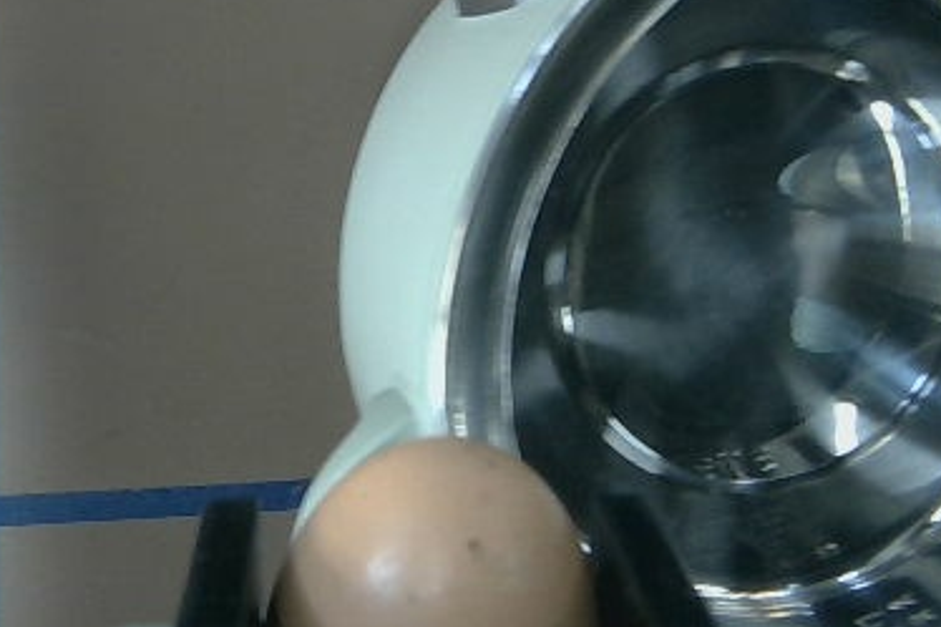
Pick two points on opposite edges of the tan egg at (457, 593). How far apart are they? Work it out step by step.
True size ≈ 3.9 cm
Edges: (275, 593), (592, 593)
Apparent size = 592 - 275 = 317 px
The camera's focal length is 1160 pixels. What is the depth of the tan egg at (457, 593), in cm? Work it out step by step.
Depth = focal length × true size / apparent size = 1160 × 3.9 / 317 = 14.3 cm
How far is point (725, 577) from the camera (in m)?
0.340
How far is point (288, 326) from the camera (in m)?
0.371
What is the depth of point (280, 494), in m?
0.375
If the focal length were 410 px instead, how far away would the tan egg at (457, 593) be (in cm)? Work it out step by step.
Depth = focal length × true size / apparent size = 410 × 3.9 / 317 = 5.0 cm
